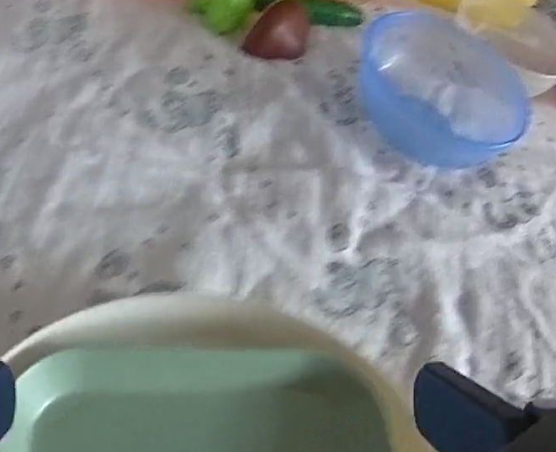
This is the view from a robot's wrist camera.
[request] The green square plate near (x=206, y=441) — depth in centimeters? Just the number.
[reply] 21.4
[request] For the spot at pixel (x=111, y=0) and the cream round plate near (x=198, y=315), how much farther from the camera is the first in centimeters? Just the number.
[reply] 13.9
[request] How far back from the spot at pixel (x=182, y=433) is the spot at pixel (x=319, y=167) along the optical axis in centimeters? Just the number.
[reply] 11.0
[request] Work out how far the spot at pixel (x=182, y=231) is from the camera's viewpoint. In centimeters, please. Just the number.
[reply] 27.8
